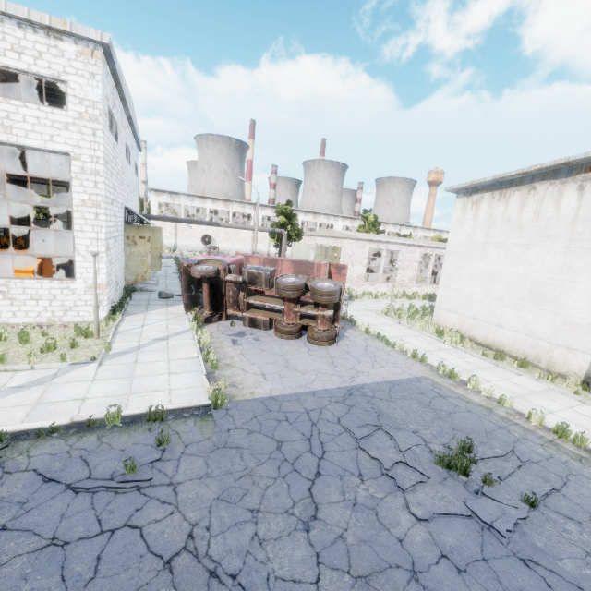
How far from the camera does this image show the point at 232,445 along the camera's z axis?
6457 millimetres

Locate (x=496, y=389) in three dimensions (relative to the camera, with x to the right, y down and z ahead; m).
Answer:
(7.15, 3.34, 10.52)

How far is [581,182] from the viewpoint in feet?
38.2

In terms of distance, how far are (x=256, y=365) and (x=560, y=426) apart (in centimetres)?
934

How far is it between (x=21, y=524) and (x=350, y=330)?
13.5m

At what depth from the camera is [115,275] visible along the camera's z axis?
15617 millimetres

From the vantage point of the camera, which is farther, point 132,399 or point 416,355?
point 416,355

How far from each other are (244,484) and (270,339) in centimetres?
787

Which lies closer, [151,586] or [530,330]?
[151,586]

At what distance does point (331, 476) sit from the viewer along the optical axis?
590 centimetres

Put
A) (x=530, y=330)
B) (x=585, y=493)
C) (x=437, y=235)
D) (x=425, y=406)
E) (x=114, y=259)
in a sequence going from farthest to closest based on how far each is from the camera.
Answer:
1. (x=437, y=235)
2. (x=114, y=259)
3. (x=530, y=330)
4. (x=425, y=406)
5. (x=585, y=493)

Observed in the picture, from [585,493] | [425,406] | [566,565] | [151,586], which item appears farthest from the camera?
[425,406]

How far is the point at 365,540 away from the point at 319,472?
1462 mm

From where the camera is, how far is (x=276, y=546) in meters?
4.46

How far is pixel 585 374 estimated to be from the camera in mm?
11461

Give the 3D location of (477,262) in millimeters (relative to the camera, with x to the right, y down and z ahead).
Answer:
(9547, -1716, 15469)

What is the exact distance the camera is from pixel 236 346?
39.3 feet

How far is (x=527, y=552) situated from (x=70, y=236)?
34.3 metres

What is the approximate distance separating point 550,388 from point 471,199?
985 centimetres

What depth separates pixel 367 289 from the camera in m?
27.7

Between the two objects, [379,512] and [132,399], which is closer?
[379,512]

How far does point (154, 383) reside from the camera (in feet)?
28.3

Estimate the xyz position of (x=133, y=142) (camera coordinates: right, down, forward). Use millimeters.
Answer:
(-12725, -12000, 23203)
